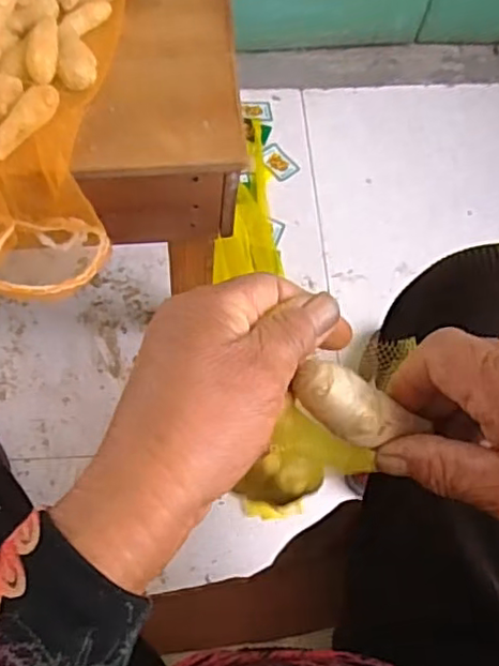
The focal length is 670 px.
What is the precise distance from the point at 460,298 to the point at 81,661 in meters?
0.335

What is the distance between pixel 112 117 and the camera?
1.860 feet

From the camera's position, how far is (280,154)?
108.0 centimetres

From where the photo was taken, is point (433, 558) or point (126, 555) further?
point (433, 558)

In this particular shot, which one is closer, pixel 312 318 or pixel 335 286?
pixel 312 318

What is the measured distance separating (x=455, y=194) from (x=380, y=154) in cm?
13.1

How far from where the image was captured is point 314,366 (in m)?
0.259

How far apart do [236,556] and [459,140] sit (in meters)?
0.727

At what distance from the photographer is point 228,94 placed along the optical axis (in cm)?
58.7

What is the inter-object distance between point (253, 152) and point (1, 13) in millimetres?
553

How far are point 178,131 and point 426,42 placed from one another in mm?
795

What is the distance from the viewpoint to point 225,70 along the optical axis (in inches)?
23.50

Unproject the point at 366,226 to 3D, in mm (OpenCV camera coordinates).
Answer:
(171, -156, 1036)

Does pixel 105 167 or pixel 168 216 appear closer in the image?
pixel 105 167

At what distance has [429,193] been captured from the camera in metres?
1.061

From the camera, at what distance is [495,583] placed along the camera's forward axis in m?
0.372

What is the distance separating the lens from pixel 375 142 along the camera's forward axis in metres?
1.109

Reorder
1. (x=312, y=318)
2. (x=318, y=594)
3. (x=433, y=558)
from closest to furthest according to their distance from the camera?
(x=312, y=318) → (x=433, y=558) → (x=318, y=594)

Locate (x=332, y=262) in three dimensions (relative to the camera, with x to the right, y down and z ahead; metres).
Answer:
(0.118, -0.100, 1.005)

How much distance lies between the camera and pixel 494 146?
3.654 ft

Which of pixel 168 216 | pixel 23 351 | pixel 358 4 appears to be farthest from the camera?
pixel 358 4

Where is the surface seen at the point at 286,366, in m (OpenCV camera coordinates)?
(0.013, 0.013, 0.254)

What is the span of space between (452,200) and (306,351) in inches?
34.11
